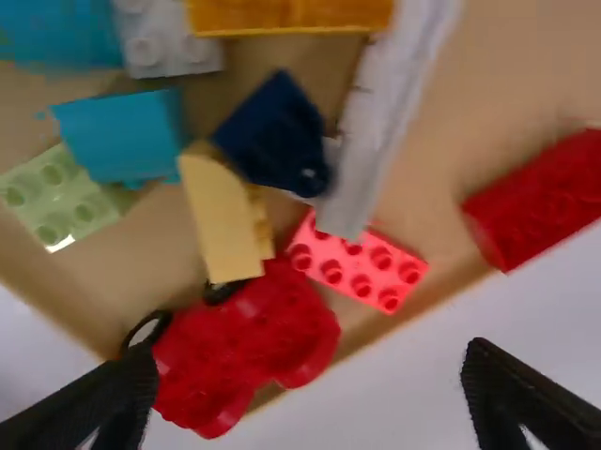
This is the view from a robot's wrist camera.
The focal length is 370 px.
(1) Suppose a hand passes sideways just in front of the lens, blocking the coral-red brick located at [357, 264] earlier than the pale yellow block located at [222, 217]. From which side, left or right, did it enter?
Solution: Right
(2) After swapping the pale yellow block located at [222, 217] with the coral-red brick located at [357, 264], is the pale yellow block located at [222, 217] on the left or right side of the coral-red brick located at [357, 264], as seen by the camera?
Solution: Right
